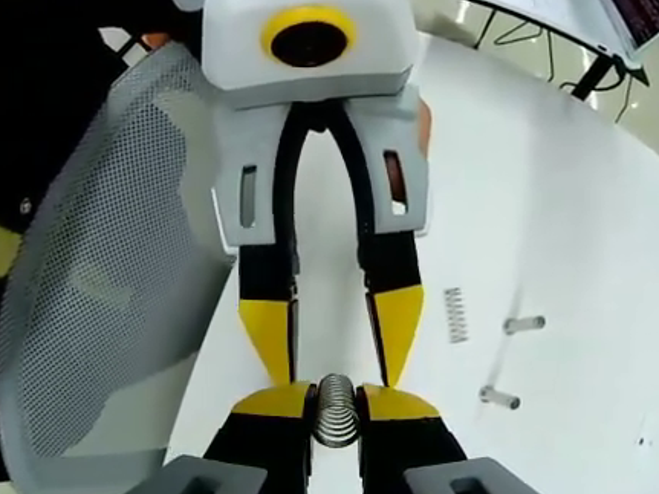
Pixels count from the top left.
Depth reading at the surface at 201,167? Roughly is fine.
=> 0.28 m.
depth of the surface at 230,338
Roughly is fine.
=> 0.29 m.
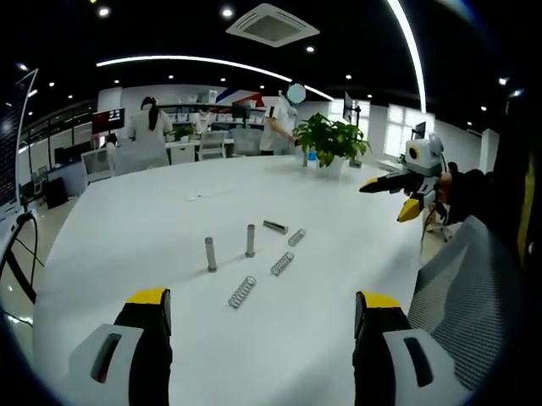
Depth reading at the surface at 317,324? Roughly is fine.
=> 0.18 m.
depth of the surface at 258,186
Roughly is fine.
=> 0.66 m.
